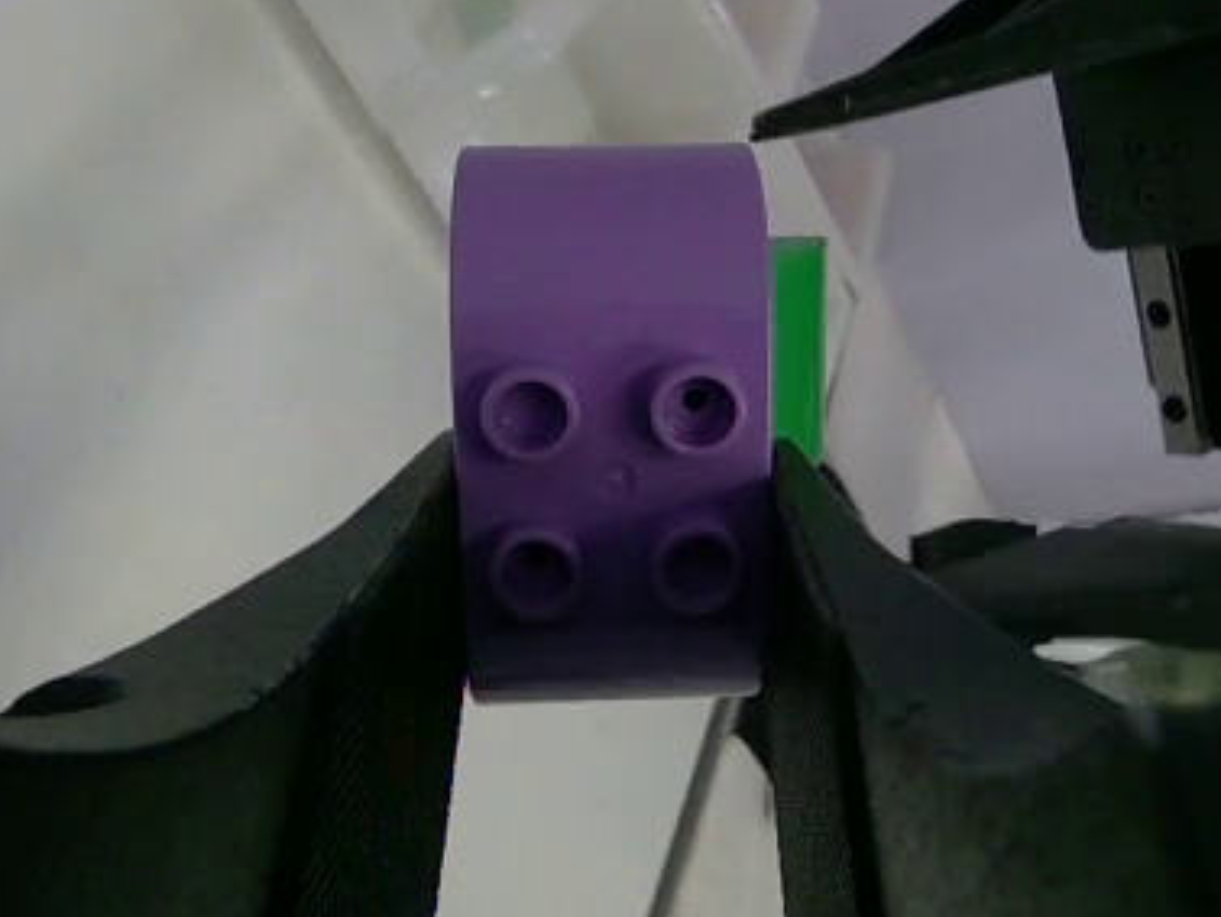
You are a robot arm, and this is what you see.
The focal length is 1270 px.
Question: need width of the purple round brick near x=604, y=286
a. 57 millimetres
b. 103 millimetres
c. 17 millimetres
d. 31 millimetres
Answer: d

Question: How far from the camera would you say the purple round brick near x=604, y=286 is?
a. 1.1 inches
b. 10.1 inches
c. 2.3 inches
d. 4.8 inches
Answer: d

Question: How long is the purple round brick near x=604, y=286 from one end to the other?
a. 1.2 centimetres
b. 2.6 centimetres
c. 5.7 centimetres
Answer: c

